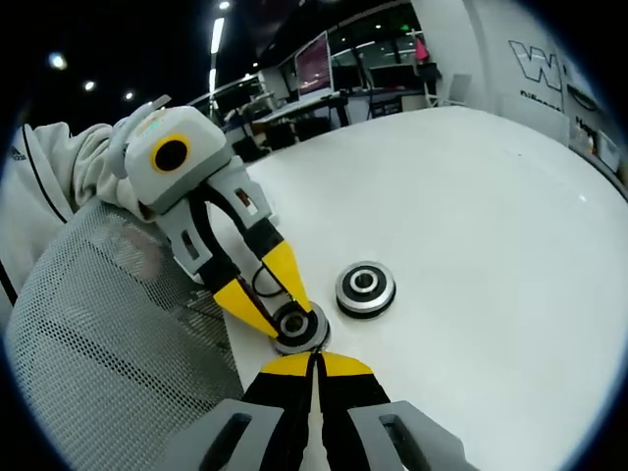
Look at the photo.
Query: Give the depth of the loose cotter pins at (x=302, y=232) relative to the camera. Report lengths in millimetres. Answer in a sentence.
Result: I'd need a view that shows the loose cotter pins, and this one doesn't.
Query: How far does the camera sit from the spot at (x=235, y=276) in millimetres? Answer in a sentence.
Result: The scene depth at the spot at (x=235, y=276) is 127mm.
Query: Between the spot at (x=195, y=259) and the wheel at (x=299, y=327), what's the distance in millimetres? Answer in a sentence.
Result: Measured point to point, the spot at (x=195, y=259) and the wheel at (x=299, y=327) are 85mm apart.
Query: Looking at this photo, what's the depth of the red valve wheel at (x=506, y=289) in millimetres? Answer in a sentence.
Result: The camera can't see the red valve wheel from here.
